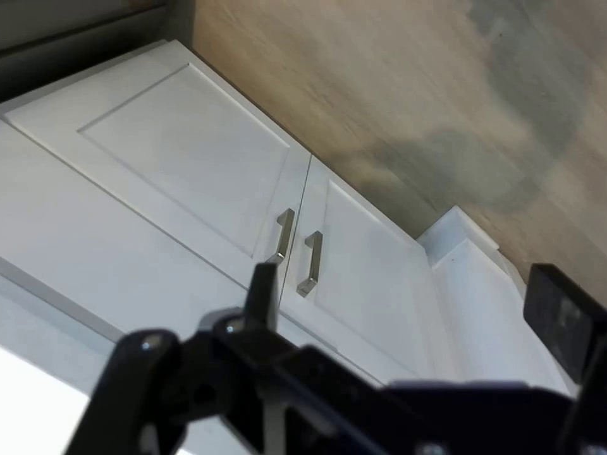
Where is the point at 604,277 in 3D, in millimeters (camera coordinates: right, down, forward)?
(844, 141, 1282)

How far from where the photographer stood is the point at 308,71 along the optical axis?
109.3 centimetres

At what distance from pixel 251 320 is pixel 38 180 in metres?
0.456

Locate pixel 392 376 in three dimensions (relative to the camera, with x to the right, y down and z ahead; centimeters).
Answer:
(13.0, 22.0, 67.7)

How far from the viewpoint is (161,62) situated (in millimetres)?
926

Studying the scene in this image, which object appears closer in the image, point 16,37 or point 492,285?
point 16,37

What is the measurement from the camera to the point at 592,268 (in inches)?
50.03

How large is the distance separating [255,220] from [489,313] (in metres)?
0.536

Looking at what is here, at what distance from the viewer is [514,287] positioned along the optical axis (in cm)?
115.7

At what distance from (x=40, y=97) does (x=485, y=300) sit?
0.869m

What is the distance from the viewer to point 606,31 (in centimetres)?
98.4

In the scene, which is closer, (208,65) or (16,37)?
(16,37)

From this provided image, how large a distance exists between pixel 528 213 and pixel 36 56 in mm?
1132

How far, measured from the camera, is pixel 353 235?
962 mm

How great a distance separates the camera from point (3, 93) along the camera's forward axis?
1.873 feet

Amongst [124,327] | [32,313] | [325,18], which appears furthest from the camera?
[325,18]

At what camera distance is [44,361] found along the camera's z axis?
0.368 metres

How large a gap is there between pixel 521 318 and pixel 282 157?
641mm

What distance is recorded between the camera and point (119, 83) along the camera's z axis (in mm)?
747

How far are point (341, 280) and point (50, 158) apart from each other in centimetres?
46.1

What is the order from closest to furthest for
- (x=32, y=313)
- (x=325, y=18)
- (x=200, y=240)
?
(x=32, y=313) → (x=200, y=240) → (x=325, y=18)

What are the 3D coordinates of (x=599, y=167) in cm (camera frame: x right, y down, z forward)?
(73.1, -14.9, 113.0)

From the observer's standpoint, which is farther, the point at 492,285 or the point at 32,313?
the point at 492,285
